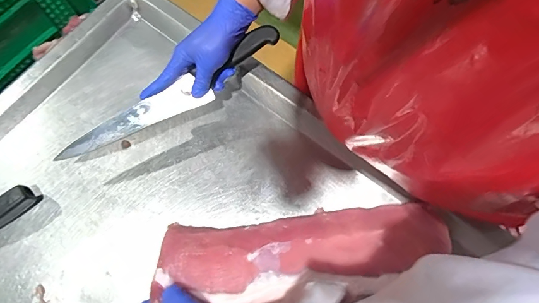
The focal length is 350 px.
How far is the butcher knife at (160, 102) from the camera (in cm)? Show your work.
Edges: (59, 160), (275, 27)
True size across the view ≈ 36.5 cm
Apparent size = √((275 − 59)² + (160 − 27)²) = 254 px
Distance from the camera = focal length × true size / apparent size = 350 × 36.5 / 254 = 50.3 cm
